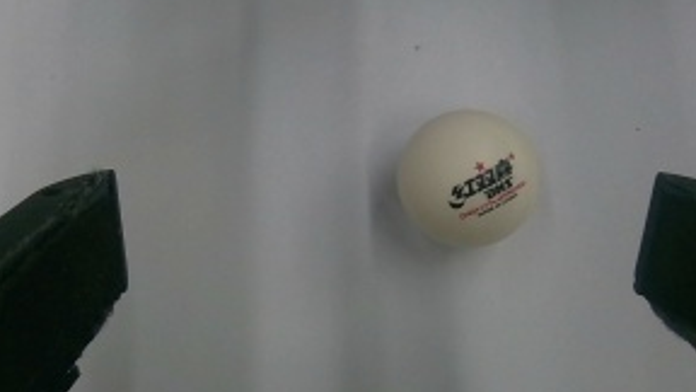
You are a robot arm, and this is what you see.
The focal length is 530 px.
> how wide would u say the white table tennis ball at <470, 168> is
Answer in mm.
37
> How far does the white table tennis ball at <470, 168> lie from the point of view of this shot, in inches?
5.3
